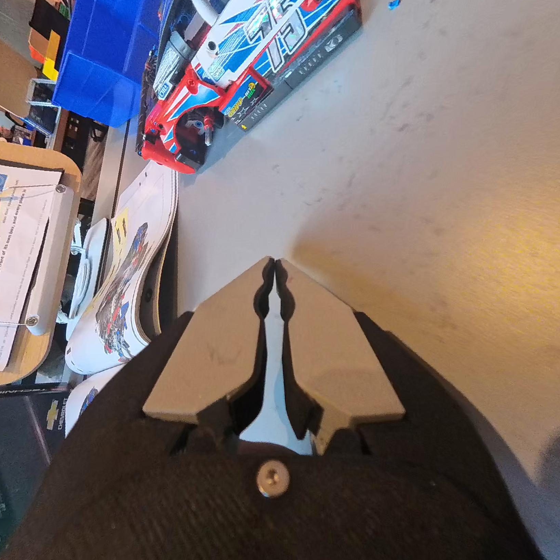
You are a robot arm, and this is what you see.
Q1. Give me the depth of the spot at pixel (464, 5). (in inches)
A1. 4.5

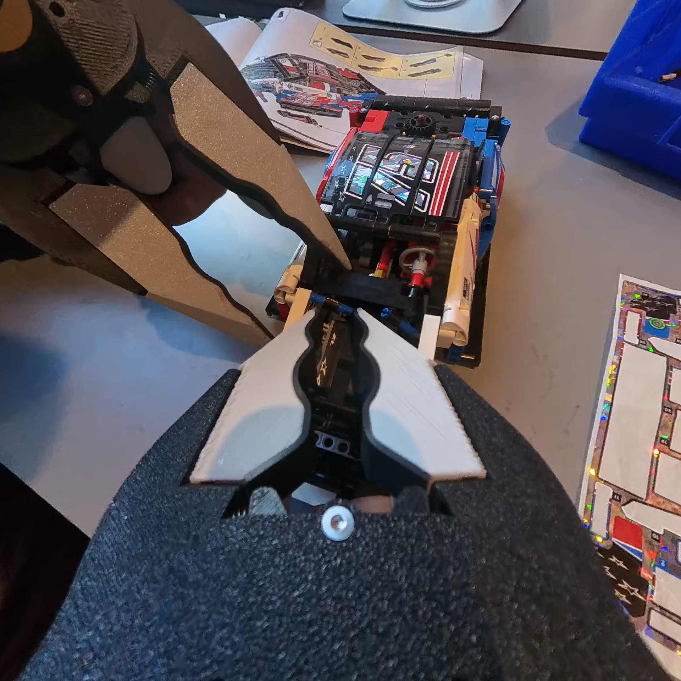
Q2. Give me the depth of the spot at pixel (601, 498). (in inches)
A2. 5.7

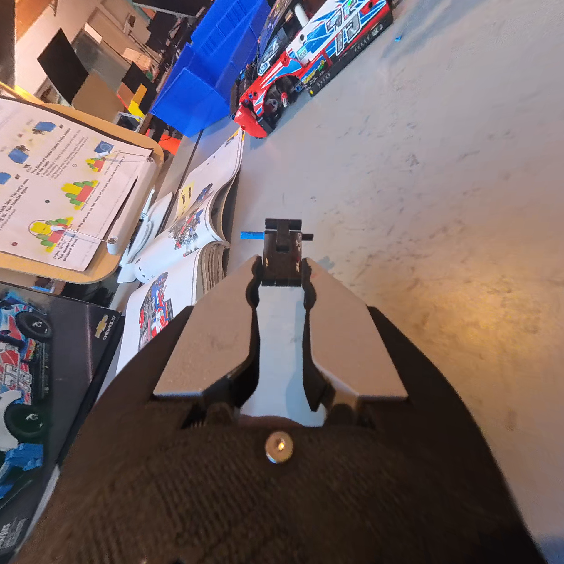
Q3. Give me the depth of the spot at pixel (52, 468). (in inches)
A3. 15.7

